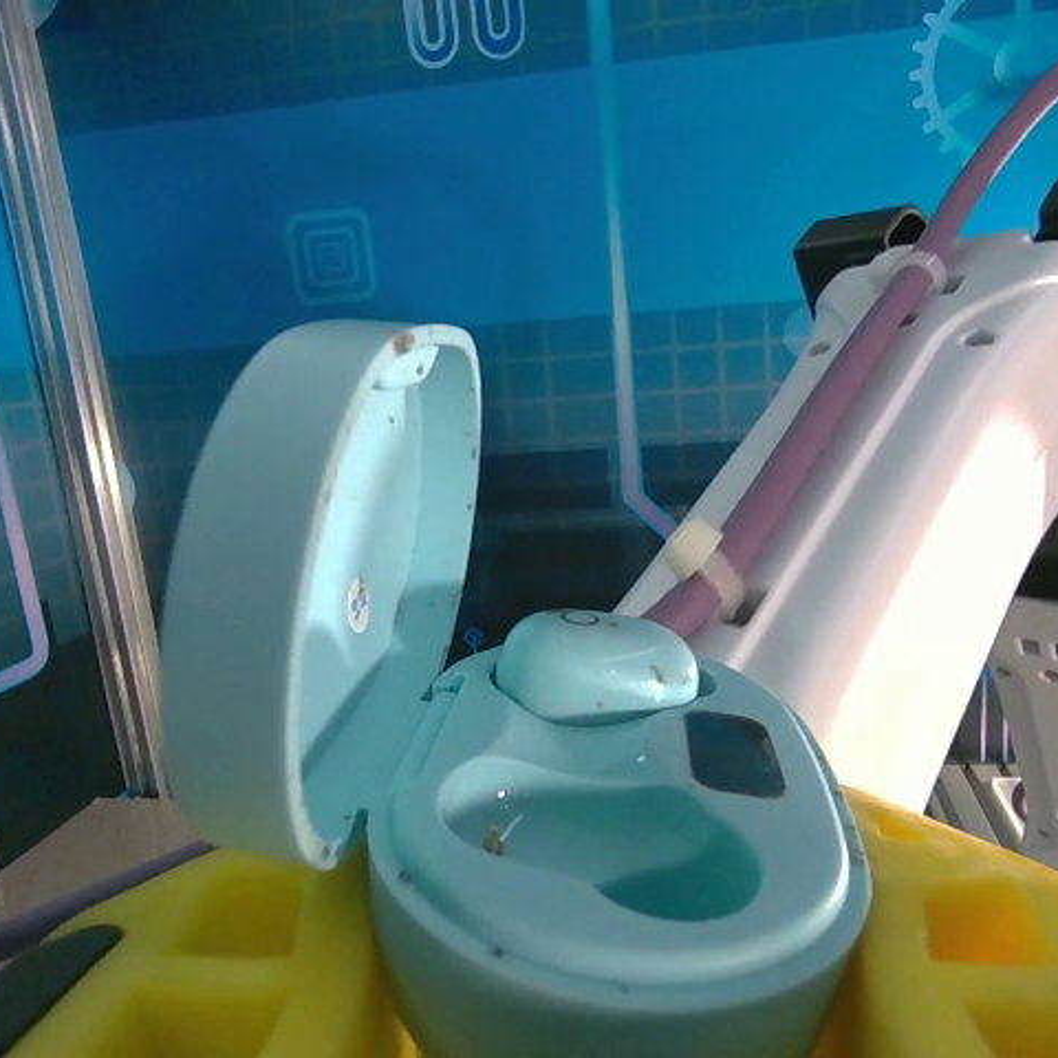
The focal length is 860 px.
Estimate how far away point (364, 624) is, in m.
0.088
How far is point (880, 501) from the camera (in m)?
0.146
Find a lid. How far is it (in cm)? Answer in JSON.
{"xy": [351, 651], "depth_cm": 8.5}
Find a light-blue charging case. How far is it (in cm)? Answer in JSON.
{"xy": [620, 869], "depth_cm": 6.9}
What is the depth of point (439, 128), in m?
0.696
